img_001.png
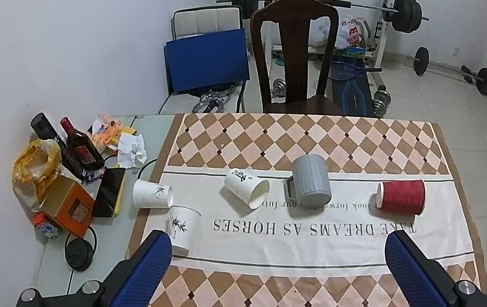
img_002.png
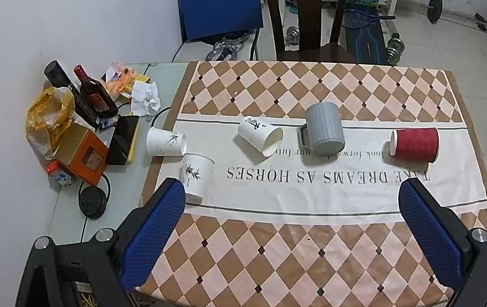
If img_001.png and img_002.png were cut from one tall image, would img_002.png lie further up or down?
down

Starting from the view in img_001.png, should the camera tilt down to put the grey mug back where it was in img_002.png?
yes

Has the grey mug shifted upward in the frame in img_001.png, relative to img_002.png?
no

